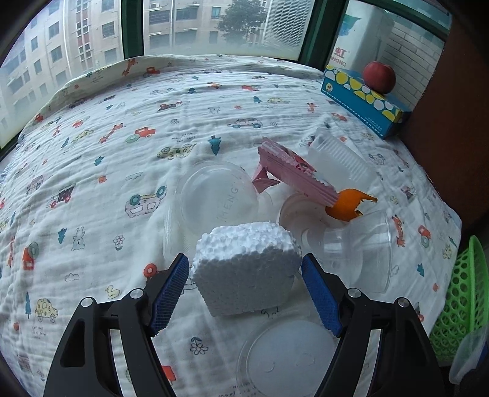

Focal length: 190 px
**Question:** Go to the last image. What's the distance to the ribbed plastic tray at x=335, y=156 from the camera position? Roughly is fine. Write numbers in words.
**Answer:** eighteen centimetres

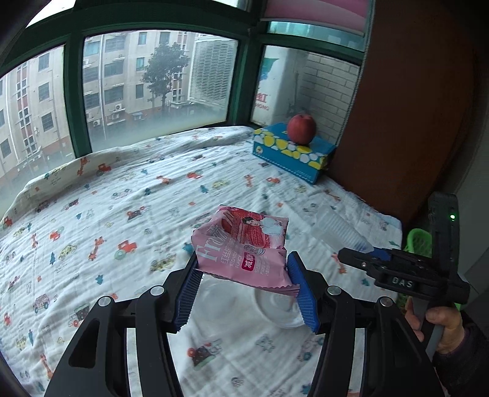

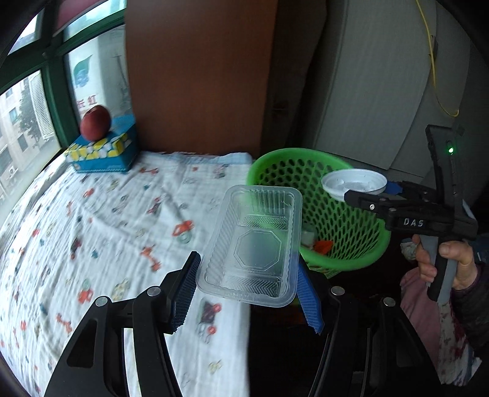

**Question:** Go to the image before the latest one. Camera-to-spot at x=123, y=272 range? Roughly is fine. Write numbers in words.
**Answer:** twenty-four centimetres

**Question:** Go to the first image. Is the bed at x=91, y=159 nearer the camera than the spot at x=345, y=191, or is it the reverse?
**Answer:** the spot at x=345, y=191

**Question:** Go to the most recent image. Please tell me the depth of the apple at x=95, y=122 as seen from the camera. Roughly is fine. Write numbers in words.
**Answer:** thirty centimetres

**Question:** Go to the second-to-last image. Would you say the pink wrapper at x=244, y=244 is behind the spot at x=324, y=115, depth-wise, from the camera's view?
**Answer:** nope

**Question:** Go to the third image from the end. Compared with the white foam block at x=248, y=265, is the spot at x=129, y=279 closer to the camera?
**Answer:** nope

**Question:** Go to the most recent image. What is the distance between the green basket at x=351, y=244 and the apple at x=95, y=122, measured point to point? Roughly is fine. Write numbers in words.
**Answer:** sixty-four centimetres

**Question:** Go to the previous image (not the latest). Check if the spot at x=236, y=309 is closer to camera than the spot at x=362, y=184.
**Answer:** yep

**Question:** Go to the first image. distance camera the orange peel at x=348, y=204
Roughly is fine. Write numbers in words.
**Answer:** fourteen centimetres

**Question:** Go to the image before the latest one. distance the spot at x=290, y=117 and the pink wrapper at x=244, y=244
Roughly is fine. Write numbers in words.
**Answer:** one hundred seven centimetres

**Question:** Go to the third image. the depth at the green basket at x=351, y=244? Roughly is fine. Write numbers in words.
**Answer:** thirty-six centimetres

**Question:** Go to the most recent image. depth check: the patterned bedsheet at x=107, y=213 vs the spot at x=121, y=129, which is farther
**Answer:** the spot at x=121, y=129

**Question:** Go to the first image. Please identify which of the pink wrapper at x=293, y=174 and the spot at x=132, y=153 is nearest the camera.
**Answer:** the pink wrapper at x=293, y=174

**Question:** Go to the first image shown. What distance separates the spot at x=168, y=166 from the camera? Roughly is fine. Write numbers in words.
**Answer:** twenty centimetres

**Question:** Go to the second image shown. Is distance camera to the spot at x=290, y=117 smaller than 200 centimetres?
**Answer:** yep

